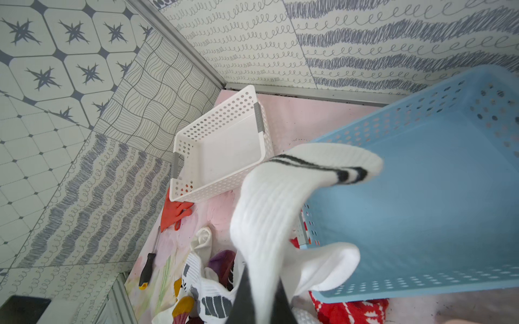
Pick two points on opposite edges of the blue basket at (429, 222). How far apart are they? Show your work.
Physical size ≈ 22.5 cm
Edges: (406, 97), (423, 294)
Size in the image = sqrt((423 - 406)^2 + (294 - 97)^2) = 198 px
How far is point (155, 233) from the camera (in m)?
0.590
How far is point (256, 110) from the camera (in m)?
0.411
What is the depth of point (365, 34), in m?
0.283
